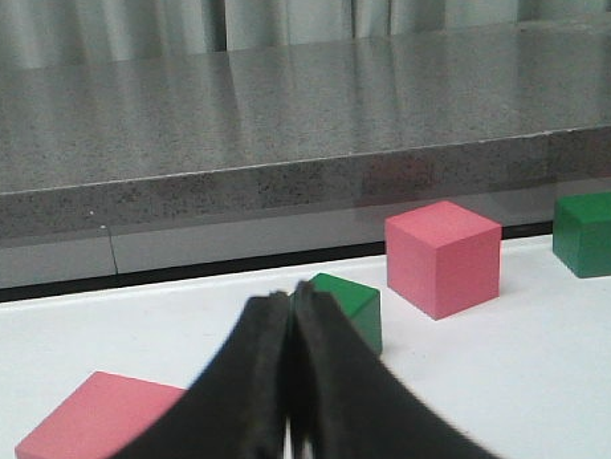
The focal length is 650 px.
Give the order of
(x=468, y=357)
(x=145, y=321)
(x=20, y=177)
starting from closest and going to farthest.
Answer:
(x=468, y=357), (x=145, y=321), (x=20, y=177)

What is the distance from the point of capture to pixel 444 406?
1.317 ft

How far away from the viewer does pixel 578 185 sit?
56.8cm

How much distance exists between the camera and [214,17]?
1.113 metres

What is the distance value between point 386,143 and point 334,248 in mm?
104

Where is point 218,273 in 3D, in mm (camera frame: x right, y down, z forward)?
(-78, 39, 577)

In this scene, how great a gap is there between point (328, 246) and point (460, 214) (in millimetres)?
129

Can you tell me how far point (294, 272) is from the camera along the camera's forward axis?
1.826 ft

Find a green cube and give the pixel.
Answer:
[351, 305]

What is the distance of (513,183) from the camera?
0.558 metres

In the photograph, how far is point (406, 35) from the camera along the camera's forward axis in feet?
3.649

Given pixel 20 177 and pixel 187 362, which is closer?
pixel 187 362

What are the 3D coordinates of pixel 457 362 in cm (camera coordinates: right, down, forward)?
(10.0, 8.7, 43.7)

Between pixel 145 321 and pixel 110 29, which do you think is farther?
pixel 110 29

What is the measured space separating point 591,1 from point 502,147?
800 mm

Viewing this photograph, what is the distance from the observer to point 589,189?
1.874 feet

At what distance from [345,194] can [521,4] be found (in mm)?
812

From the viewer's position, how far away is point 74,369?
0.460 metres
